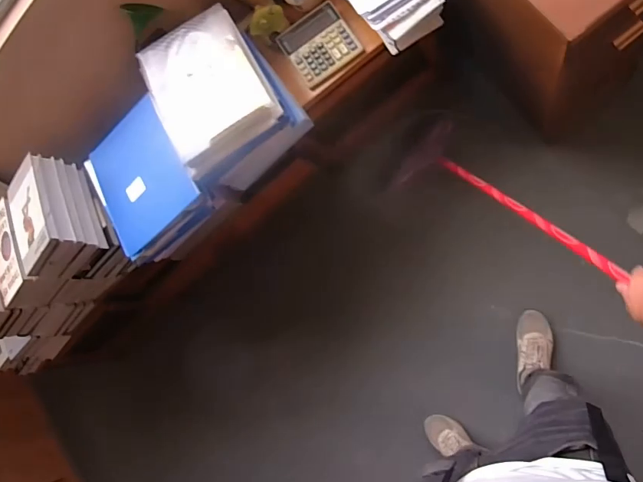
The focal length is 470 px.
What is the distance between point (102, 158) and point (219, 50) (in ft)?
1.32

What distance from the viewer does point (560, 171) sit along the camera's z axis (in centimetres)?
129.6

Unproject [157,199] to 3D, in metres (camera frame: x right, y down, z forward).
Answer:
(-0.372, -0.085, 1.012)

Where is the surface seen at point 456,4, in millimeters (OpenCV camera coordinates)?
(287, -521, 911)

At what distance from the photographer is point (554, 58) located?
2.487 feet

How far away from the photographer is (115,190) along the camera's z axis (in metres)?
1.05

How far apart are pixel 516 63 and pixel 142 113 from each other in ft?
2.88

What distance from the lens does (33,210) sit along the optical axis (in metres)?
0.94

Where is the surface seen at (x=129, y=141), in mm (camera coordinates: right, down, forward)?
(-467, -224, 1043)

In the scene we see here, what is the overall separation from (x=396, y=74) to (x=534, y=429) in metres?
1.03

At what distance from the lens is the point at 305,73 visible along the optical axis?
1057 millimetres

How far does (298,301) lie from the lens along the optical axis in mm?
2170

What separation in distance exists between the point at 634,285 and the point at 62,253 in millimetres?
1132

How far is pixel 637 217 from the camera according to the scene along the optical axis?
121.0 cm

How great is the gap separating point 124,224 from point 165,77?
0.34 metres

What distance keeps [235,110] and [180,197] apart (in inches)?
9.00

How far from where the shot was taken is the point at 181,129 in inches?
36.44

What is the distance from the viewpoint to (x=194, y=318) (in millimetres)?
2179
